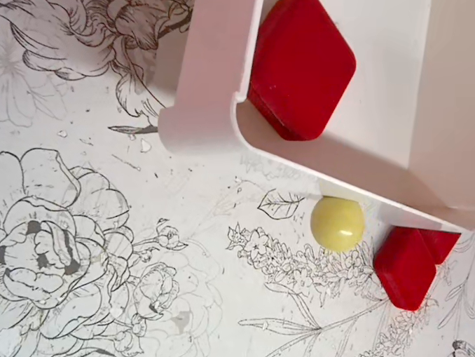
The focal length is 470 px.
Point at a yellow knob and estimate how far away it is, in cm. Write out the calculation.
Pixel: (337, 215)
Opposite edges: (309, 221), (364, 228)
Size in the image = sqrt((364 - 309)**2 + (228 - 221)**2) = 55 px
Real size ~ 2.8 cm
Distance = focal length * real size / size in the image = 470 * 2.8 / 55 = 23.9 cm
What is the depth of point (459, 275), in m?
0.517
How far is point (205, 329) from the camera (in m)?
0.310
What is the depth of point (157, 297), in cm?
29.0
